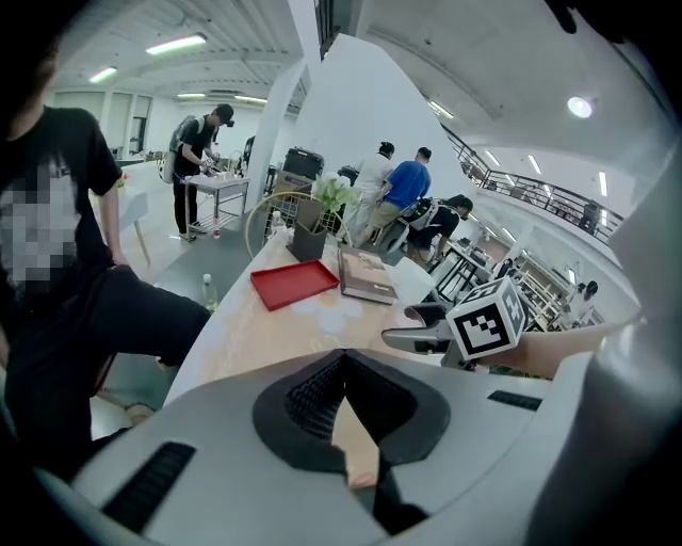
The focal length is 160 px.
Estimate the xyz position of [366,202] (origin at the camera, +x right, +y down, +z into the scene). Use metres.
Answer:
(0.349, -1.008, 2.209)

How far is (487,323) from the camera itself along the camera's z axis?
13.1cm

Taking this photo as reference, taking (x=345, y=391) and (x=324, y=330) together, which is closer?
(x=345, y=391)

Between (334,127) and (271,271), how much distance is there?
309.7 centimetres

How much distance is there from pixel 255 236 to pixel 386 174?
1.895 metres

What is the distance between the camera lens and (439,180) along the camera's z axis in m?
2.784

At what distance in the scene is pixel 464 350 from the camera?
0.492 ft

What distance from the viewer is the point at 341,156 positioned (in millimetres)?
2462

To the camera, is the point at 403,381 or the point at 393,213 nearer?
the point at 403,381

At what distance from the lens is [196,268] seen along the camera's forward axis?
3.463 feet

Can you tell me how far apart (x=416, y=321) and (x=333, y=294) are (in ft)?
0.659

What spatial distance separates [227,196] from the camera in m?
1.482

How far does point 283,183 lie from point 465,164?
5447mm

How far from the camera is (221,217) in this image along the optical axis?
5.777 feet

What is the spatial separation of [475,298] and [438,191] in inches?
147.87

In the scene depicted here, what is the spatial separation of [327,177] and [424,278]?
43.0 cm

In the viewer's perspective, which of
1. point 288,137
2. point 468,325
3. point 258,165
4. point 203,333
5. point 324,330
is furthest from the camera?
point 288,137

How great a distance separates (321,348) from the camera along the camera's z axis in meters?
0.267

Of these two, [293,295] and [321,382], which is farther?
[293,295]

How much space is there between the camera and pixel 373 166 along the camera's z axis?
1972 millimetres

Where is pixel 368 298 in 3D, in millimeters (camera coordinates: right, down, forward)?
(70, 71, 422)

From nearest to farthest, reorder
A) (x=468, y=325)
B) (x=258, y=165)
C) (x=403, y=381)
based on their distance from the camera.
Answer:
(x=403, y=381), (x=468, y=325), (x=258, y=165)

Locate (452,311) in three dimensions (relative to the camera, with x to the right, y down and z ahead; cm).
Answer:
(12.7, 4.7, 16.1)
